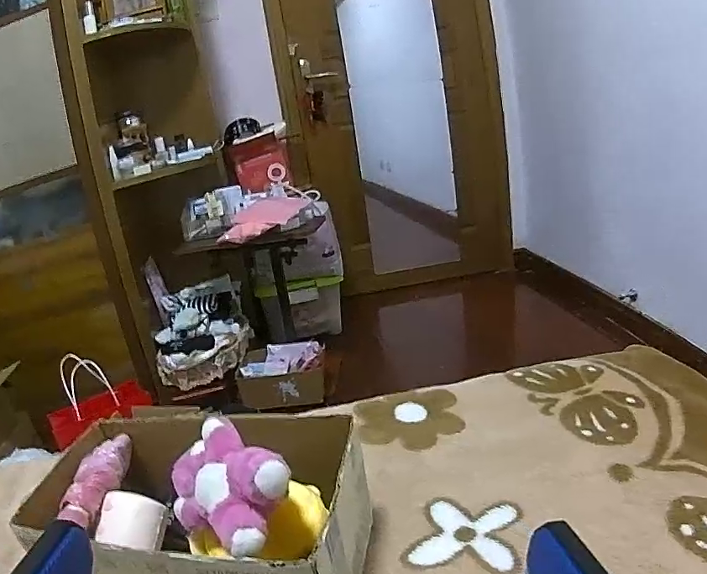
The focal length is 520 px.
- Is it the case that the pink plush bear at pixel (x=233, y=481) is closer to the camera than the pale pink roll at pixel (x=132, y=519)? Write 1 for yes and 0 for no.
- 1
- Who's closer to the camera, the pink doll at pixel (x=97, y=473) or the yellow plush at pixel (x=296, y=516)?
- the yellow plush
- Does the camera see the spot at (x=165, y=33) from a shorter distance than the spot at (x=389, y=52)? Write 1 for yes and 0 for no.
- 1
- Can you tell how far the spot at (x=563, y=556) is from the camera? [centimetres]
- 8.5 centimeters
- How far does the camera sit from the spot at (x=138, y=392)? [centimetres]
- 102.5 centimeters
